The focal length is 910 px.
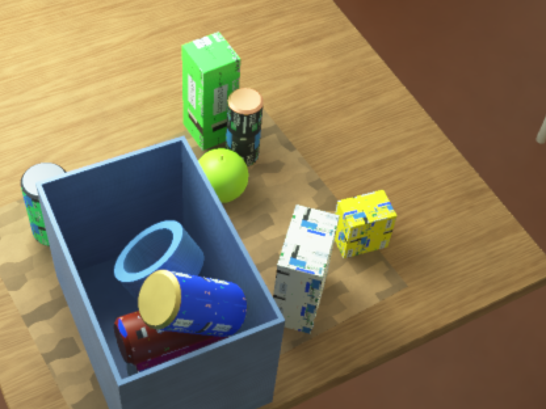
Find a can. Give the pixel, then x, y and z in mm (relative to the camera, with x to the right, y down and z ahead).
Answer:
[244,123], at (-42, -121, 1360)

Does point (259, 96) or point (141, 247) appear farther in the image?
point (259, 96)

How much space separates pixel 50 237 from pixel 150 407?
0.902 feet

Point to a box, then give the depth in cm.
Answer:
(305, 266), 116.4 cm

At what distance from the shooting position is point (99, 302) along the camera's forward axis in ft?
4.207

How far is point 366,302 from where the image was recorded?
1.316 m

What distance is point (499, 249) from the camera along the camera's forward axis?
4.552 feet

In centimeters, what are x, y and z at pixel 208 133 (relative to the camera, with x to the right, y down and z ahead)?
(-10.3, -11.3, 143.5)

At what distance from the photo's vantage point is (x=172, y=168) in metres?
1.225

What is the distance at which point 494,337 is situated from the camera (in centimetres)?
228.3

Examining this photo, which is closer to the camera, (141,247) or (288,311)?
(141,247)

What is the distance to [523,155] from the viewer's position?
2.649 metres

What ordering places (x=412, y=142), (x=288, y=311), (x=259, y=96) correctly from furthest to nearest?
(x=412, y=142)
(x=259, y=96)
(x=288, y=311)

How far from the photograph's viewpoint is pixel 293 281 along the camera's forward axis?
3.881 ft

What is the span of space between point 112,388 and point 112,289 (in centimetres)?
26.3

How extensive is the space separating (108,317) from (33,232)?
17.6cm

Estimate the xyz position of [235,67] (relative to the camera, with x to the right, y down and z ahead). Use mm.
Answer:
(-56, -204, 1352)

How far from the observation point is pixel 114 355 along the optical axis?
4.052 ft

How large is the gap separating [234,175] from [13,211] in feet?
1.109
